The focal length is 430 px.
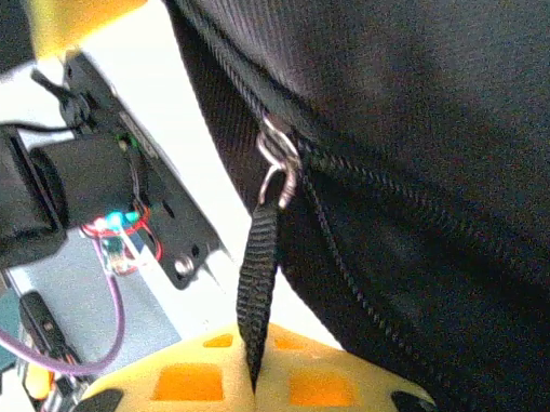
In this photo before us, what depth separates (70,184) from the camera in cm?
26.2

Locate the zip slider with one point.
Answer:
(279, 158)

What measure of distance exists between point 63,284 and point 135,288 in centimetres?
20.1

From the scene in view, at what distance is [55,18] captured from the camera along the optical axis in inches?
2.77

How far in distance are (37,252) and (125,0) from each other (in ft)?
0.667

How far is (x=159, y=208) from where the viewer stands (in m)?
0.302

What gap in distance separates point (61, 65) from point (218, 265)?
22.2cm

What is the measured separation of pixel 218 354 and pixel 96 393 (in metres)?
0.021

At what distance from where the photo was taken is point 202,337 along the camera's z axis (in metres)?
0.083

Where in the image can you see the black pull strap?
[257,267]

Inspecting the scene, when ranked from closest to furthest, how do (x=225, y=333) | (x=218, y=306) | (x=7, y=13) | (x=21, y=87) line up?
1. (x=7, y=13)
2. (x=225, y=333)
3. (x=218, y=306)
4. (x=21, y=87)

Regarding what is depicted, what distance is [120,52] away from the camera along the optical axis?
0.925ft

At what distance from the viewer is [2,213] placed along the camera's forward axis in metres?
0.217

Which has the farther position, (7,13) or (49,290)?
(49,290)

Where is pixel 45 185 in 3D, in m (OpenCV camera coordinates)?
(-0.145, -0.013, 0.259)

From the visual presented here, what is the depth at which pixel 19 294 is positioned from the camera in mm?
669

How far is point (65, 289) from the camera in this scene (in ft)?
1.724

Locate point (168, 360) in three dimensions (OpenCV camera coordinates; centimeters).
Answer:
(-1.8, 2.7, 7.3)

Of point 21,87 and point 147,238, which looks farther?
point 21,87
